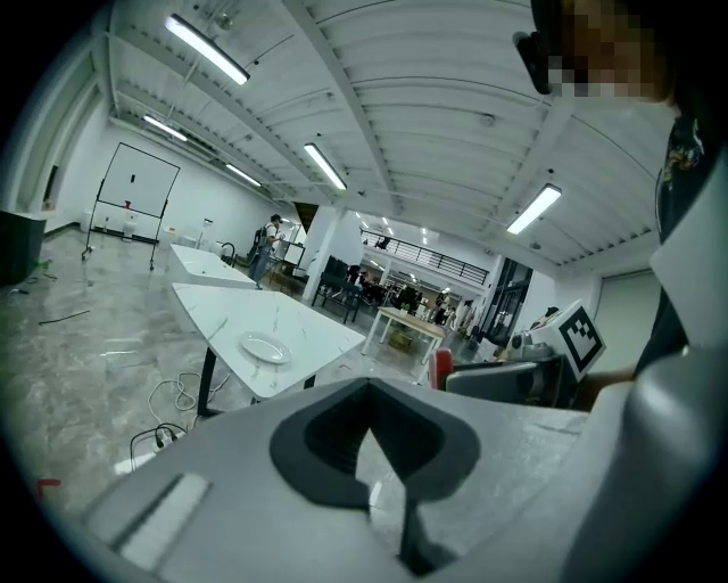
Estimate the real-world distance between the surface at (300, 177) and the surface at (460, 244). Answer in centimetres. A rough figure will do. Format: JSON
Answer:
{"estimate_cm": 535}
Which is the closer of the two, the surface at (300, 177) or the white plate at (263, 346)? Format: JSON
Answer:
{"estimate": "white plate at (263, 346)"}
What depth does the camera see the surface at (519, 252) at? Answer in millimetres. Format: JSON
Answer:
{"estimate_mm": 2739}
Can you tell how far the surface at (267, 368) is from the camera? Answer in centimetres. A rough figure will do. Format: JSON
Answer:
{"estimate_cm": 39}
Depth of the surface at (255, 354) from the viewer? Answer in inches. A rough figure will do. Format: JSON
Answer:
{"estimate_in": 16}
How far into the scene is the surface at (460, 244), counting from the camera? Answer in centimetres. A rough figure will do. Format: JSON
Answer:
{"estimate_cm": 537}
